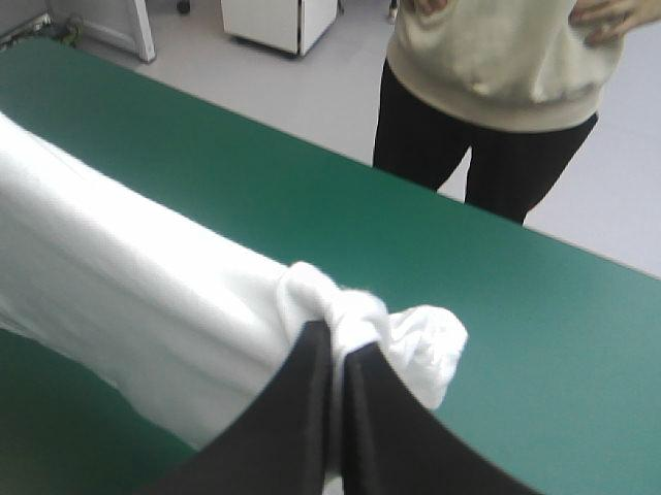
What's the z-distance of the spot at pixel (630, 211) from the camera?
Estimated at 178.0 cm.

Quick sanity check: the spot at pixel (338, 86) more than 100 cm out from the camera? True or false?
true

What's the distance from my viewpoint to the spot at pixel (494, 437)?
48.2 cm from the camera.

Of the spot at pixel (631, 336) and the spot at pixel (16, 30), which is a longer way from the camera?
I think the spot at pixel (16, 30).

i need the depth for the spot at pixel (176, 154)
It's 72.0 cm away.

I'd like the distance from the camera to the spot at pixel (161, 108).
I'd say 78.8 cm.

